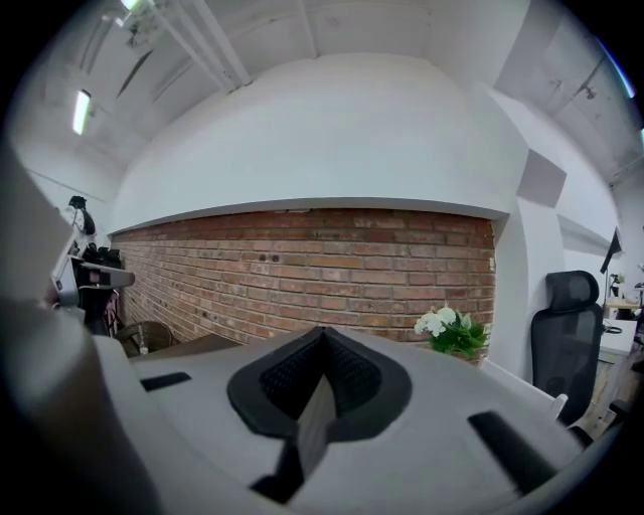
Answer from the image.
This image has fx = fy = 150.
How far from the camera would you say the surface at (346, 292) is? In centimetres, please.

I'd say 60.8 centimetres.

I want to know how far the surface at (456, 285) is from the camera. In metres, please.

It's 0.523 metres away.

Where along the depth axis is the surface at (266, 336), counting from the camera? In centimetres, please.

Estimated at 63.7 centimetres.

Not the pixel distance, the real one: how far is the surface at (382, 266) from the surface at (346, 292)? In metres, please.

Close to 0.184 metres.

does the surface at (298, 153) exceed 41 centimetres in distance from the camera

yes

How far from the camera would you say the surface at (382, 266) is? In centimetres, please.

Looks like 59.7 centimetres.

